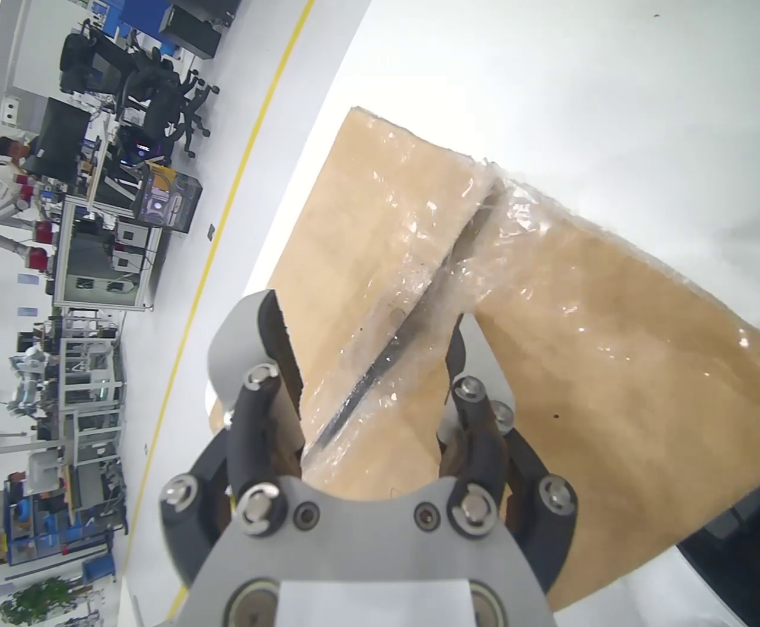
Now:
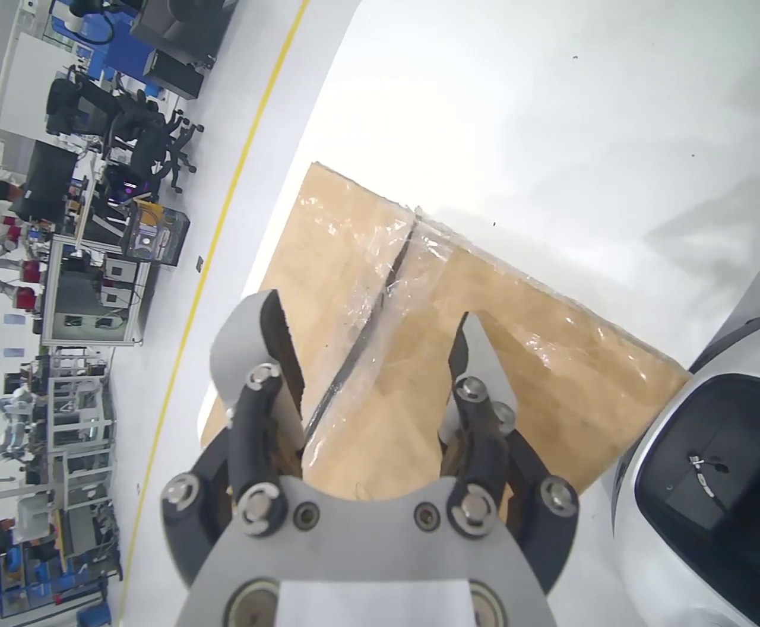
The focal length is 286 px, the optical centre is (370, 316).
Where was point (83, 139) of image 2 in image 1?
[97, 99]
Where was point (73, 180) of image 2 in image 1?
[86, 140]
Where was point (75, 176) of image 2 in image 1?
[87, 136]
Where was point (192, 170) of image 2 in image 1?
[206, 133]
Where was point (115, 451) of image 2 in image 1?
[124, 412]
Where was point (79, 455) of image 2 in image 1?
[90, 414]
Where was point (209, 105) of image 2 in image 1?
[226, 66]
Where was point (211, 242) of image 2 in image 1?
[223, 210]
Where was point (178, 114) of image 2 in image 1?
[193, 74]
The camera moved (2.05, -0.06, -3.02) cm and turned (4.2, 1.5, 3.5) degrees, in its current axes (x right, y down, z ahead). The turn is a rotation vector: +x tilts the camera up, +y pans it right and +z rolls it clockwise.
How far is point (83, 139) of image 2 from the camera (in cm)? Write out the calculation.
Same point in image 1: (97, 99)
Lens distortion: too large to triangulate
Depth by eye ≈ 289.5 cm
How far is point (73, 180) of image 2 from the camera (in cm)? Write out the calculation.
Same point in image 1: (86, 140)
Lens distortion: too large to triangulate
Depth by eye ≈ 255.1 cm
